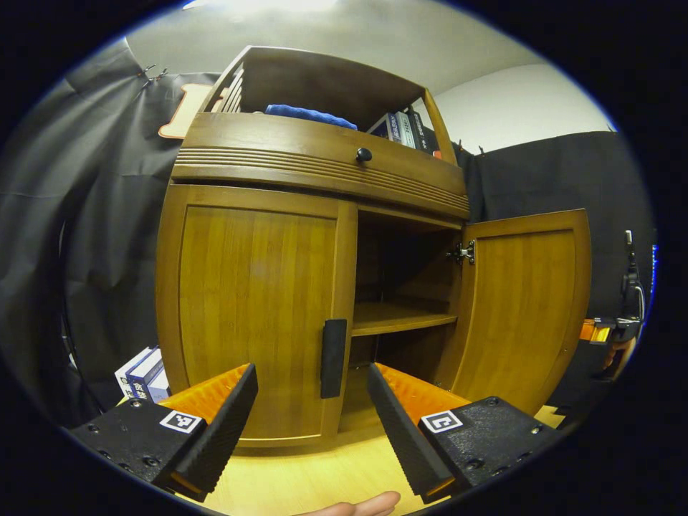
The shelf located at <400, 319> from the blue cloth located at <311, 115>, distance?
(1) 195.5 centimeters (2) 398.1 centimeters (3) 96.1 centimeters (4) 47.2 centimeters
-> 4
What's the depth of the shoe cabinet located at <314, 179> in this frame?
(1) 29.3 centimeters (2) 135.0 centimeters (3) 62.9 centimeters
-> 1
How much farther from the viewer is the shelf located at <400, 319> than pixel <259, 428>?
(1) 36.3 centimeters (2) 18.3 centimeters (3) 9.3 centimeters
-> 2
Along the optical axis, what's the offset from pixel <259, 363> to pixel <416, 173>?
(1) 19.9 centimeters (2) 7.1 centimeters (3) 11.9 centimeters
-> 3
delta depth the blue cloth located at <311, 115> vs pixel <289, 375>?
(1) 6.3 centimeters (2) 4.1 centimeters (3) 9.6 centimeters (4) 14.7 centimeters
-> 1
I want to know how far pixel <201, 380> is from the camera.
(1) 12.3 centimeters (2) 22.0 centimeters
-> 2
